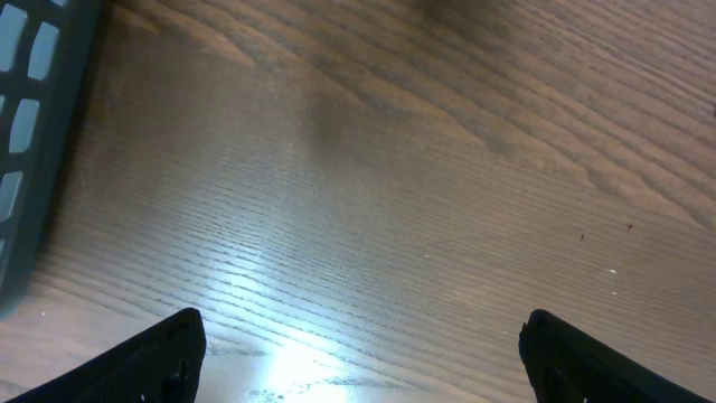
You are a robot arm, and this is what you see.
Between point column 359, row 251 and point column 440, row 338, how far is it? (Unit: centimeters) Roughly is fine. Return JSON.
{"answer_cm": 9}
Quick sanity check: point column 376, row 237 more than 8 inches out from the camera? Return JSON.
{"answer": true}
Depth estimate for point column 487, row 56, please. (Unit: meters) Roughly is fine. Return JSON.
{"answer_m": 0.24}
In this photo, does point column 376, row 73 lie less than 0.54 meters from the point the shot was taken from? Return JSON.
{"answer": true}
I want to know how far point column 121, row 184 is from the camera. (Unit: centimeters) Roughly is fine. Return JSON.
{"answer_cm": 23}
